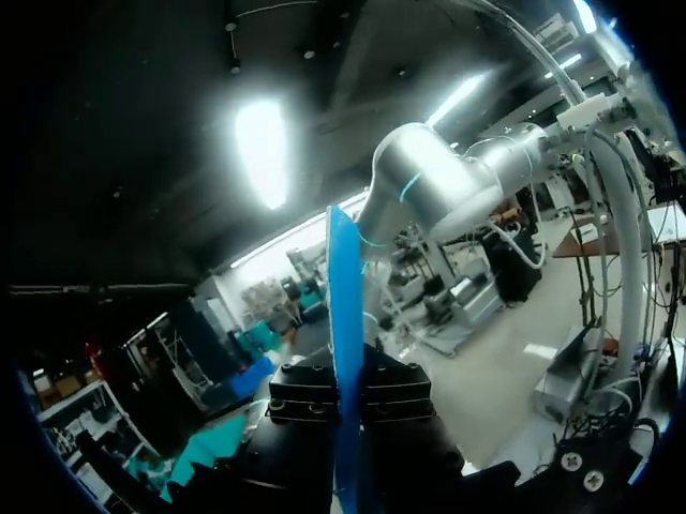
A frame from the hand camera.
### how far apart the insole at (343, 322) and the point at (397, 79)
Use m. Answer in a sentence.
A straight line from the insole at (343, 322) to the point at (397, 79) would be 3.995 meters long.

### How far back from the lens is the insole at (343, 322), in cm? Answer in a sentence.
The insole at (343, 322) sits 8.5 centimeters from the camera.

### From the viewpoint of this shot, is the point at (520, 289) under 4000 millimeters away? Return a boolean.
true

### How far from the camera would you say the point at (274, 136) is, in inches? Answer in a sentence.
The range from the camera to the point at (274, 136) is 79.2 inches.

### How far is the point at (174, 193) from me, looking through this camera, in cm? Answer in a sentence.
The point at (174, 193) sits 246.1 centimeters from the camera.

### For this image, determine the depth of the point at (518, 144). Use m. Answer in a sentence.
Seen from the camera, the point at (518, 144) lies at a depth of 0.293 meters.

